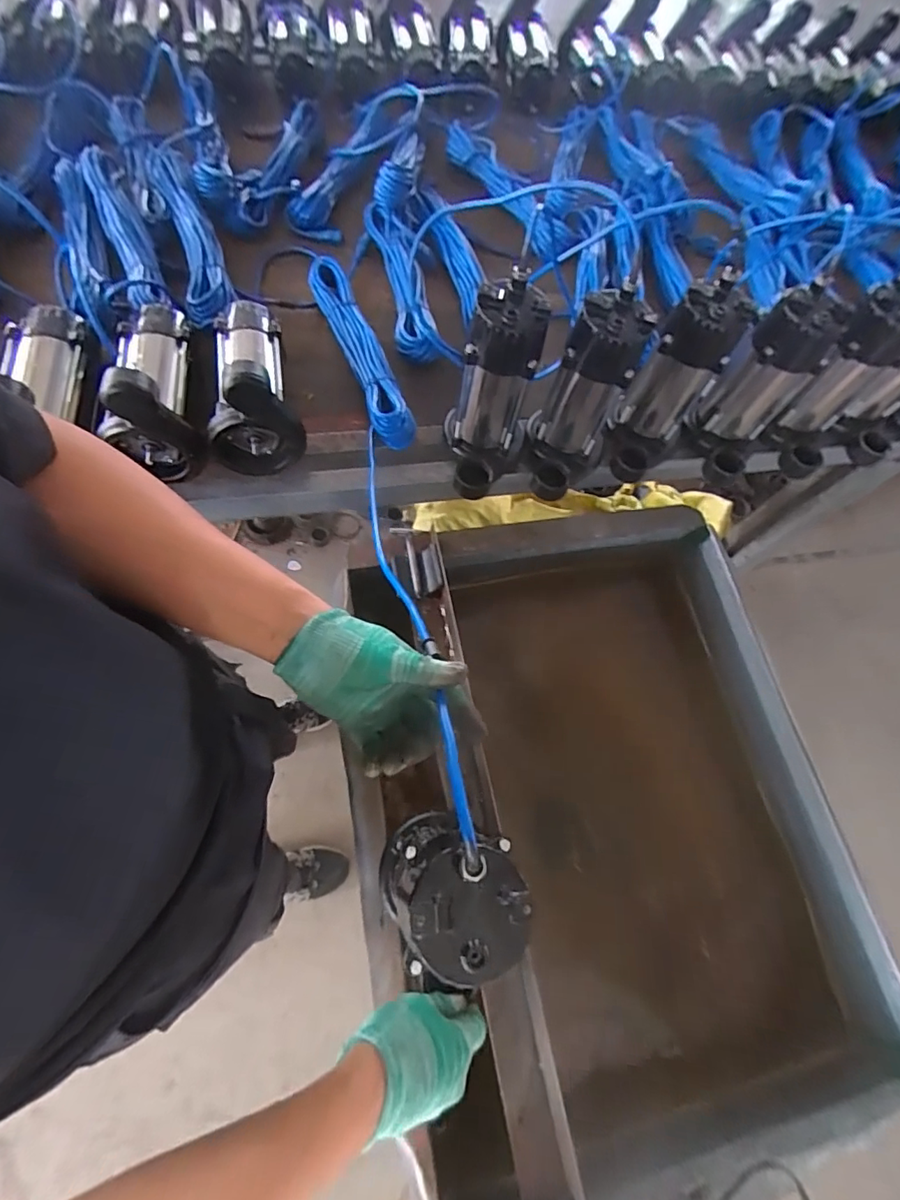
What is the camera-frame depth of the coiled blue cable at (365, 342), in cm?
79.7
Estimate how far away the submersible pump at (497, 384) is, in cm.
66.9
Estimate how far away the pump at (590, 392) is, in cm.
67.1
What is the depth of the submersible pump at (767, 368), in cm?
72.2
